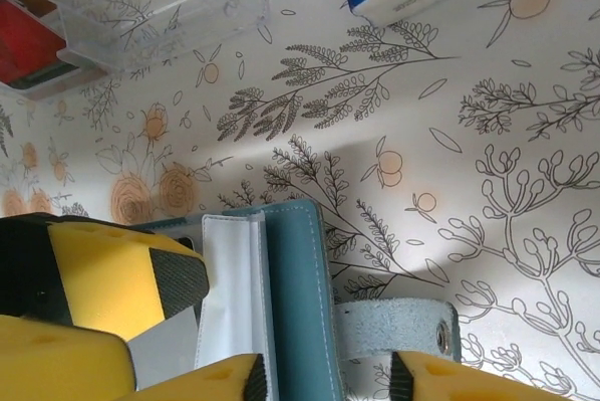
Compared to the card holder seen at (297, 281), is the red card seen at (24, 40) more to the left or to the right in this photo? left
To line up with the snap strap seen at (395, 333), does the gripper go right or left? right
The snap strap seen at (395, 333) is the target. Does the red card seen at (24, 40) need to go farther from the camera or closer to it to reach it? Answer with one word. closer
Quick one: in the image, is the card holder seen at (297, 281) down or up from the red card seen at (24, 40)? down
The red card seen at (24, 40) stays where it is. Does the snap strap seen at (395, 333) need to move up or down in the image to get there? up
